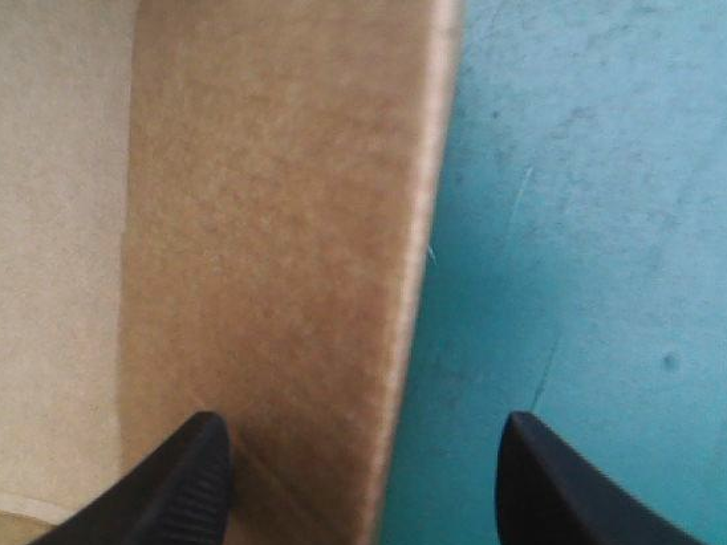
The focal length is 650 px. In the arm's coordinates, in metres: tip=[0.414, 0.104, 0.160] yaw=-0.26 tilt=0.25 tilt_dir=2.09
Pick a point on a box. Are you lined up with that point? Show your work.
Box: at (84, 113)
Spot straight below the gripper: (360, 459)
Error right in the picture ≈ -0.102 m
Error up in the picture ≈ 0.068 m
Picture right, in the arm's axes = (cos(yaw), sin(yaw)) = (cos(-0.26), sin(-0.26)) = (0.966, -0.257)
Picture up, in the arm's axes = (-sin(yaw), cos(yaw)) = (0.257, 0.966)
Move = error right · picture right + error up · picture up = -0.102 · (0.966, -0.257) + 0.068 · (0.257, 0.966) = (-0.081, 0.092) m
New position = tip + move = (0.414, 0.104) + (-0.081, 0.092) = (0.333, 0.196) m
Distance to move = √((-0.081)² + 0.092²) = 0.123 m
Lined up (within 0.02 m)? 0.123 ≥ 0.02, so no
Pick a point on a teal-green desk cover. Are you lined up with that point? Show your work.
Teal-green desk cover: at (600, 297)
Spot straight below the gripper: (360, 459)
Error right in the picture ≈ 0.056 m
Error up in the picture ≈ 0.018 m
Picture right, in the arm's axes = (cos(yaw), sin(yaw)) = (cos(-0.26), sin(-0.26)) = (0.966, -0.257)
Picture up, in the arm's axes = (-sin(yaw), cos(yaw)) = (0.257, 0.966)
Move = error right · picture right + error up · picture up = 0.056 · (0.966, -0.257) + 0.018 · (0.257, 0.966) = (0.059, 0.003) m
New position = tip + move = (0.414, 0.104) + (0.059, 0.003) = (0.473, 0.107) m
Distance to move = √(0.059² + 0.003²) = 0.059 m
Lined up (within 0.02 m)? 0.059 ≥ 0.02, so no
